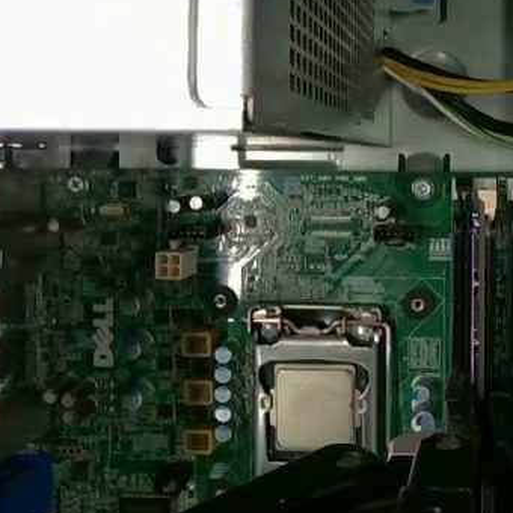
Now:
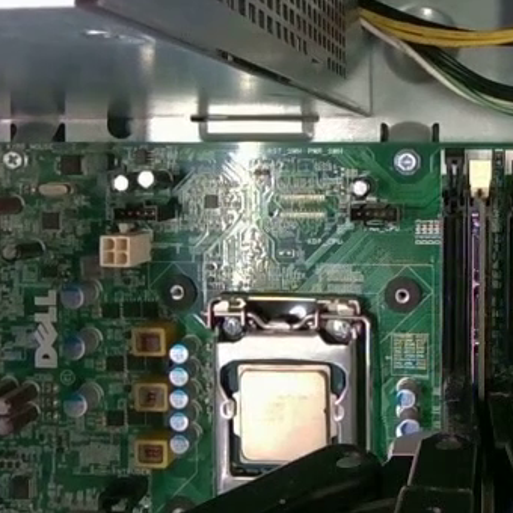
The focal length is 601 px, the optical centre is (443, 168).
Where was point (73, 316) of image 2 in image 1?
[127, 321]
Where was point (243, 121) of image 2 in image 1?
[278, 151]
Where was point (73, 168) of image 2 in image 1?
[128, 191]
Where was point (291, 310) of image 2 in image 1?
[321, 317]
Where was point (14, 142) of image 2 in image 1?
[75, 168]
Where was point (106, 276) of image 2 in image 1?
[158, 287]
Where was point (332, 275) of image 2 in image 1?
[357, 286]
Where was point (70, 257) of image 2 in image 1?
[125, 269]
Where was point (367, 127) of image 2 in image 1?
[386, 156]
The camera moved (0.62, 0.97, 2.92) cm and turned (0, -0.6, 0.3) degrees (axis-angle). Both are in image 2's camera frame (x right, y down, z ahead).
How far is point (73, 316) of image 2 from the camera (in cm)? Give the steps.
In image 1: (127, 321)
Lens distortion: too large to triangulate
Depth ≈ 20.0 cm
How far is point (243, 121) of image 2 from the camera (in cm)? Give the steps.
In image 1: (278, 151)
Lens distortion: small
Without the rotation = (278, 151) rotated by (0, 0.6, -0.3) degrees = (285, 152)
Disparity in x = 285 - 243 = 42 px
Pixels from centre = 285 - 443 = -158 px
Depth = (focal length * move right - pixels from centre * move ahead) / disparity = (601 * 0.62 - (-158) * 2.92) / 42 = (372.62 - (-461.36)) / 42 = 833.98 / 42 = 19.9 cm
